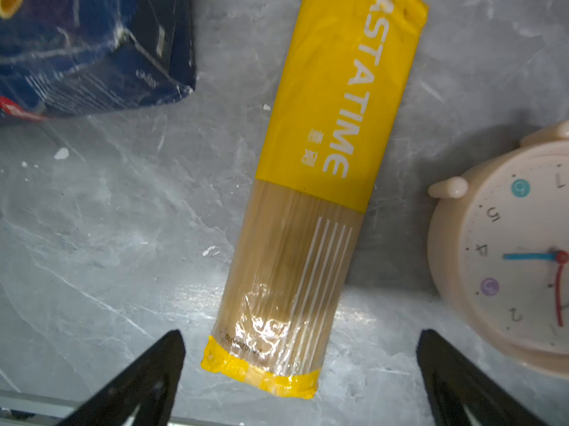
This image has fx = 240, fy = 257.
[request] Along the approach direction, how far must the gripper still advance to reach the yellow PASTATIME bag at (356, 39)? Report lengths in mm. Leave out the unit.
[reply] 117
[request] Work out how far the gripper fingertips are from the clock. Report lengths in mm. Leave out the unit.
[reply] 148
[request] How far above or below the gripper's pointing line is the yellow PASTATIME bag at (356, 39) in the wrist camera image? Report lengths in mm. Leave out the unit. Count up as positive.
[reply] +107
[request] Do I correct left or right to get aligned with the yellow PASTATIME bag at (356, 39)?
[reply] right
